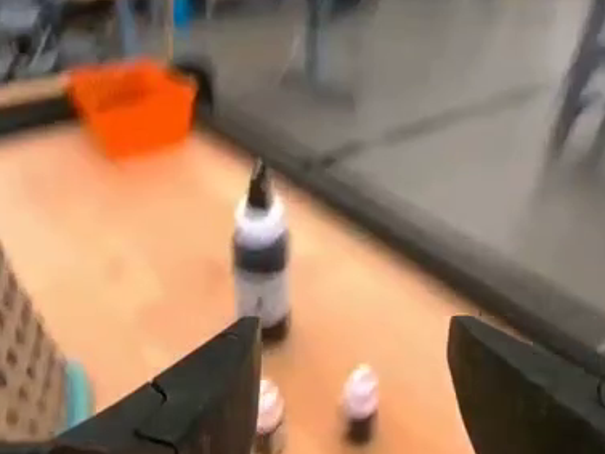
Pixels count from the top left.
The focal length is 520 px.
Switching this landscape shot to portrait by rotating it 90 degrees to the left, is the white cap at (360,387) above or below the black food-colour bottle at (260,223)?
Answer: above
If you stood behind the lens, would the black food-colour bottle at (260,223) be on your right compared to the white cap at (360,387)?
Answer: no
